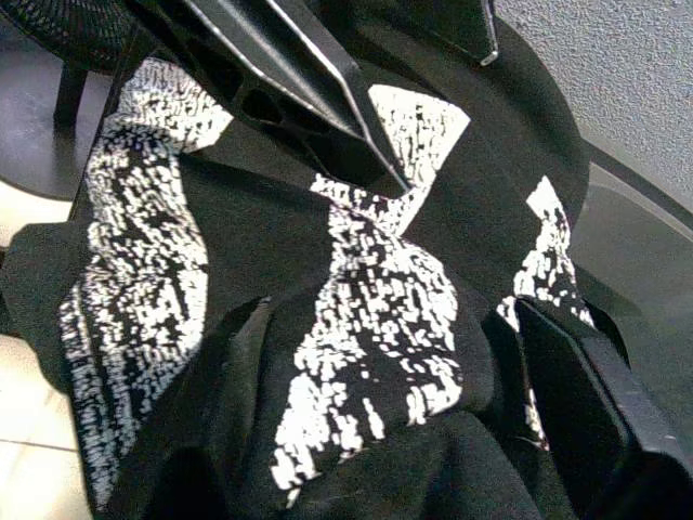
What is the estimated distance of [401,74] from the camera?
154 mm

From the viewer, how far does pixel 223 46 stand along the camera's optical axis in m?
0.077

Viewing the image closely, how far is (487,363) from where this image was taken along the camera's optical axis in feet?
0.308

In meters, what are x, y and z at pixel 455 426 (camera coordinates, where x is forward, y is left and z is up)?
(0.085, -0.021, -0.033)

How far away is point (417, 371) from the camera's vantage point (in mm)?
89

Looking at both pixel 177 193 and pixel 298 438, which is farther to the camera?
pixel 177 193

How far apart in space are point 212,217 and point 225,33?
50 millimetres

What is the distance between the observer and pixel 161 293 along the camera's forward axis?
0.341 feet

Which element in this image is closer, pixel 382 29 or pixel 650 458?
pixel 650 458

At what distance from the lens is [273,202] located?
0.385ft

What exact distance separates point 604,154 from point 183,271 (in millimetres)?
246

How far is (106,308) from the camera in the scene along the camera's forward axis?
10.0cm

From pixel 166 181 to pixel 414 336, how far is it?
77 mm

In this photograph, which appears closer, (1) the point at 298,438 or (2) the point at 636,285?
(1) the point at 298,438

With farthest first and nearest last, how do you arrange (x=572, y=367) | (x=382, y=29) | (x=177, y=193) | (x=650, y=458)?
1. (x=382, y=29)
2. (x=177, y=193)
3. (x=572, y=367)
4. (x=650, y=458)

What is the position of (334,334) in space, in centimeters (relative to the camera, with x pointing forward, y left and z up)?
(9.7, 0.3, -1.8)

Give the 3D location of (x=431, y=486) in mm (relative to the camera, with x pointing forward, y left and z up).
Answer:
(76, -15, -41)

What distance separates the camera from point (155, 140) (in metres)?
0.129

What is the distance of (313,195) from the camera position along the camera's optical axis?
120mm

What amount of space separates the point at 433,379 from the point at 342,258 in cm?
3.9

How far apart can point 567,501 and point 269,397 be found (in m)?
0.062

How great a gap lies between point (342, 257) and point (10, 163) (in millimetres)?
858

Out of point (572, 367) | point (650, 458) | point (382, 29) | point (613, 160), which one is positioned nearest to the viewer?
point (650, 458)
